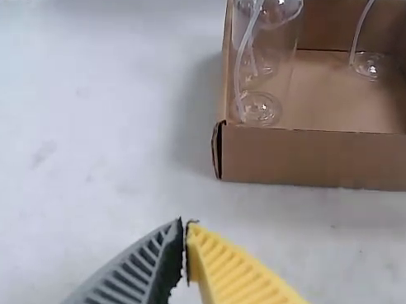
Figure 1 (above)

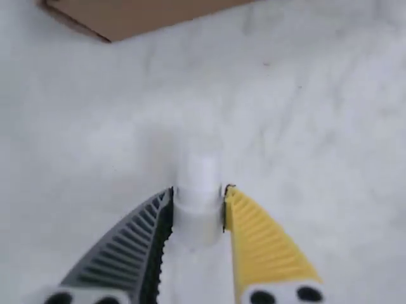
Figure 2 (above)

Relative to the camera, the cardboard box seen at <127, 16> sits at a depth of 14 centimetres.
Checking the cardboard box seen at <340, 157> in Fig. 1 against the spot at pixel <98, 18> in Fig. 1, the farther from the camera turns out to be the spot at pixel <98, 18> in Fig. 1.
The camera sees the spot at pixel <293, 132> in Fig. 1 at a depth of 23 centimetres.
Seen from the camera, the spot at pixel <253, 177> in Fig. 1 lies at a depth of 26 centimetres.
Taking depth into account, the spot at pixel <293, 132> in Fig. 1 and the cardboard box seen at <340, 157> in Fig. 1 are 4 centimetres apart.
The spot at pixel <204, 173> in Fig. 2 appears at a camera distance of 12 centimetres.
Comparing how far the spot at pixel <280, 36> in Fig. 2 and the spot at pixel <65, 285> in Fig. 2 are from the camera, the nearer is the spot at pixel <65, 285> in Fig. 2.
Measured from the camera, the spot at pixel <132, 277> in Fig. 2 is 8 centimetres away.
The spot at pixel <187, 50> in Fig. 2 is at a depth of 17 centimetres.
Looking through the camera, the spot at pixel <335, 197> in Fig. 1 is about 26 centimetres away.
